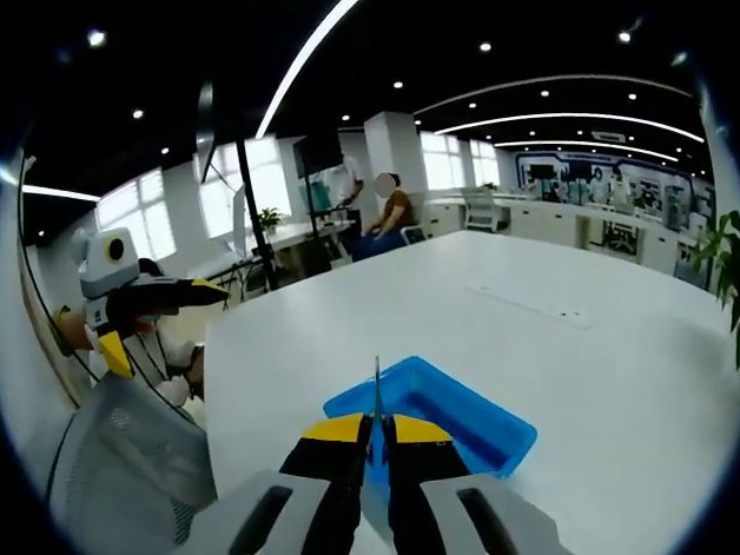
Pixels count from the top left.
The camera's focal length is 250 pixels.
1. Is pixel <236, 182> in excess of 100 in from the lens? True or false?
True
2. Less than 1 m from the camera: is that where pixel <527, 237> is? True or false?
False
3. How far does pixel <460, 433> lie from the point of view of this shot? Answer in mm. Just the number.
204
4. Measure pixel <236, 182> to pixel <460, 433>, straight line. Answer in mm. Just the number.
4430
